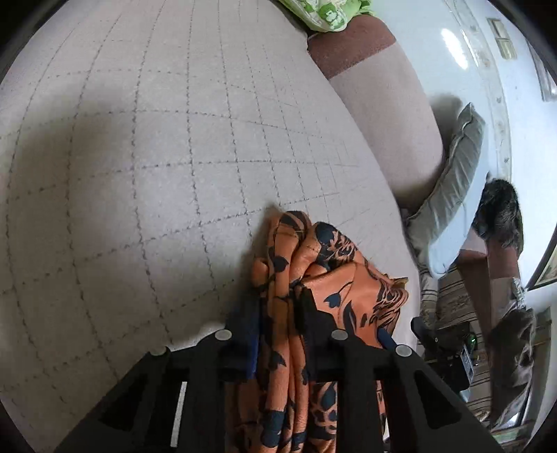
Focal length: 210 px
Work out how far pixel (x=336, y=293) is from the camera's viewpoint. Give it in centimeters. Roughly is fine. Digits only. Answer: 15
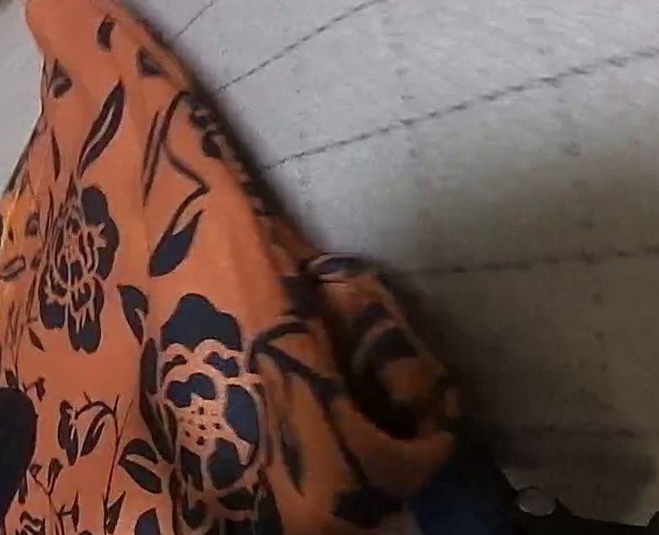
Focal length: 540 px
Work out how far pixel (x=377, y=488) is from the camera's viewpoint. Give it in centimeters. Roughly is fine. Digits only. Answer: 9
